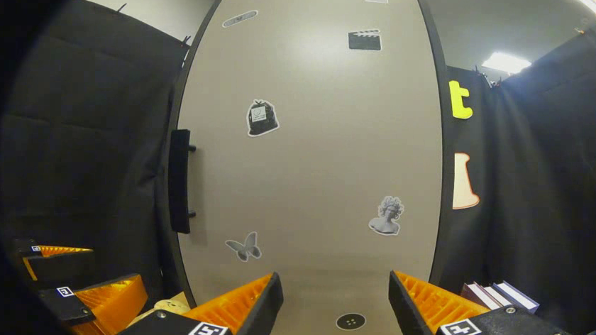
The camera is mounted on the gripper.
(1) Would pixel (x=488, y=114) be more than 500 millimeters from the camera in this shot? Reply YES or NO.
Solution: YES
(2) Would pixel (x=211, y=58) be more than 230 millimeters from the camera in this shot? Reply YES or NO.
Solution: YES
(3) Would pixel (x=418, y=191) be more than 100 millimeters from the camera in this shot? Reply YES or NO.
Solution: YES
(4) Would pixel (x=522, y=185) be more than 400 millimeters from the camera in this shot? Reply YES or NO.
Solution: YES
(5) Would pixel (x=414, y=275) be more than 400 millimeters from the camera in this shot? Reply YES or NO.
Solution: NO
(6) Would pixel (x=296, y=333) be more than 100 millimeters from the camera in this shot? Reply YES or NO.
Solution: YES
